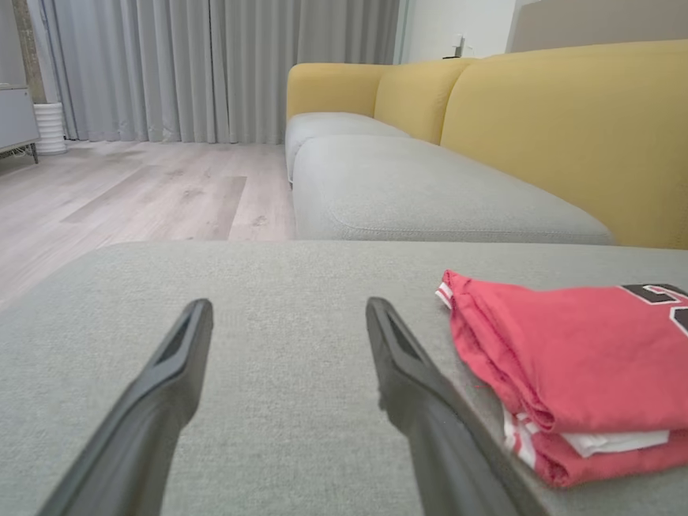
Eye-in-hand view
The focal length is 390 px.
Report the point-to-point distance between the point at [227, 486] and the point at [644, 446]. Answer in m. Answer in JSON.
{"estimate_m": 0.23}
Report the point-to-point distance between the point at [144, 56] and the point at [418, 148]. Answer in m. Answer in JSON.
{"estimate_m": 2.95}
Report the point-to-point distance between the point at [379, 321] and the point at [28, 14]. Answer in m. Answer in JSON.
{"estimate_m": 3.59}
